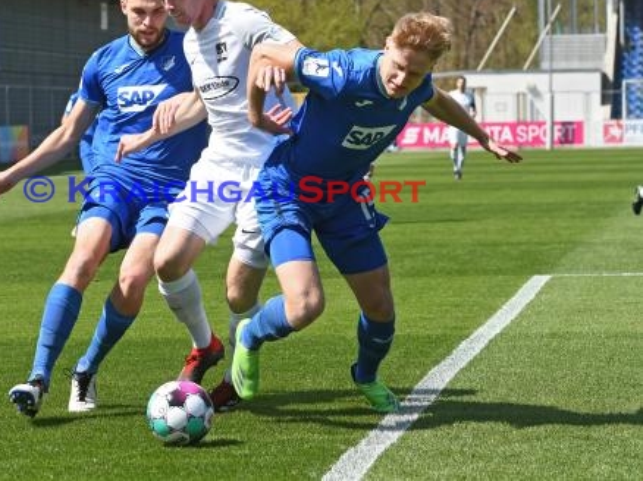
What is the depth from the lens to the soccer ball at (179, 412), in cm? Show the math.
Edges: (145, 412), (214, 412)
Real size across the view ≈ 28.0 cm
Size in the image = 214 - 145 = 69 px
Focal length ≈ 2620 px
Depth = focal length * real size / size in the image = 2620 * 28.0 / 69 = 1063.2 cm
